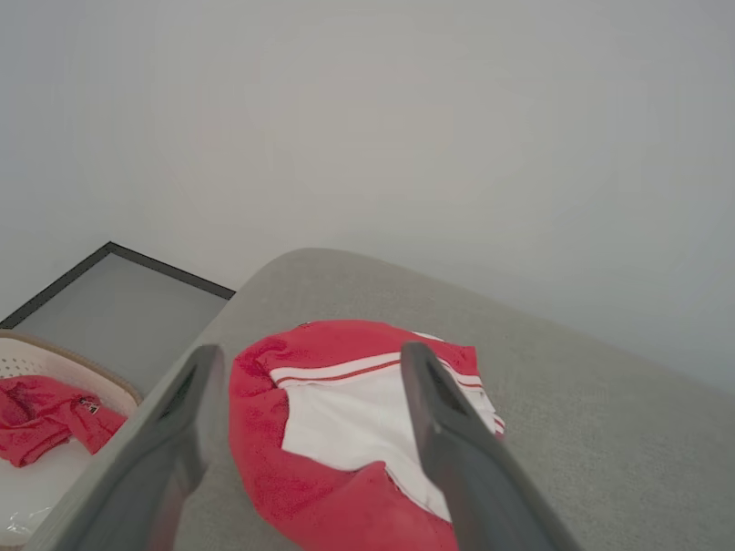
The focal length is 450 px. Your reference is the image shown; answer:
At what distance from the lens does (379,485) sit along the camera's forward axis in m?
0.248

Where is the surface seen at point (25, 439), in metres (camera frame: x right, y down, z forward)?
(-0.436, 0.211, 0.514)

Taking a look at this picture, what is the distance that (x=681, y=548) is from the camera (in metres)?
0.317

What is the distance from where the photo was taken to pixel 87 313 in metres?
0.840

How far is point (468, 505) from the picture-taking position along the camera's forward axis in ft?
0.219

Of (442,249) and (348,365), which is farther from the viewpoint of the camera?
(442,249)

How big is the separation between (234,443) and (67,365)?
47.4cm

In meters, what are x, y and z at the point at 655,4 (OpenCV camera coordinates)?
(0.270, -0.256, 0.439)

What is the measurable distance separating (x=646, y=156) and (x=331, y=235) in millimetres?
424

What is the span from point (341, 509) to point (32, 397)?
54.3 cm

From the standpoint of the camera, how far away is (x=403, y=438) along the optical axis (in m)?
0.273

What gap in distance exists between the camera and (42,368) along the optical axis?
590 mm

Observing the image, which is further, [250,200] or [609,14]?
[250,200]

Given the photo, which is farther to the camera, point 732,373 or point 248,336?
point 732,373

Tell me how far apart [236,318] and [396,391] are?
209mm

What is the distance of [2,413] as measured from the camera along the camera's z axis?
0.515 meters

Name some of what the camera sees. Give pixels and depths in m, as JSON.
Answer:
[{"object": "garment", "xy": [320, 505], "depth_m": 0.240}, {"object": "smaller plain red cloth", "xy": [36, 413], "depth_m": 0.545}]

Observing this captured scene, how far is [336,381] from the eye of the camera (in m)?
0.292
